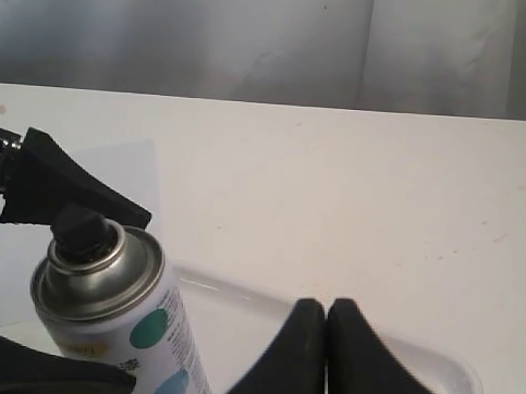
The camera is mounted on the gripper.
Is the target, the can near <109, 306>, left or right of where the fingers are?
The lateral correction needed for the can near <109, 306> is to the left.
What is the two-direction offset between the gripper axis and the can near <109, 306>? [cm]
The alignment correction needed for the can near <109, 306> in the end effector's frame is 8.9 centimetres left and 4.1 centimetres down.
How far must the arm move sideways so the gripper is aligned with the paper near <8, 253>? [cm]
The lateral move that lines the hand up with the paper near <8, 253> is 24.7 centimetres left.
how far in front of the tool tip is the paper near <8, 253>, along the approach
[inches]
The fingertips would come level with the paper near <8, 253> after a forward move of 11.8 inches.
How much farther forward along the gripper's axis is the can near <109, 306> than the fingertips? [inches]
The approach depth from the fingertips to the can near <109, 306> is about 4.0 inches.
